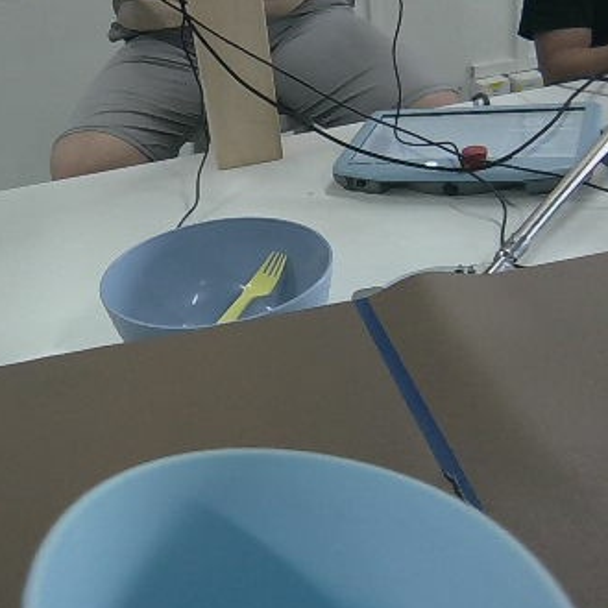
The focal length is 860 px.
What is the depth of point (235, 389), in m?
0.546
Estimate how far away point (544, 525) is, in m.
0.406
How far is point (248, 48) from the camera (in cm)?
112.0
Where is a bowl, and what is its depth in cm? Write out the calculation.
Pixel: (180, 278)
Edge pixels: (99, 294), (330, 250)
Size in pixels = sqrt((330 - 99)^2 + (294 - 250)^2) = 235 px
Actual size ≈ 19.5 cm
Distance from the camera = focal length * actual size / size in pixels = 860 * 19.5 / 235 = 71.4 cm
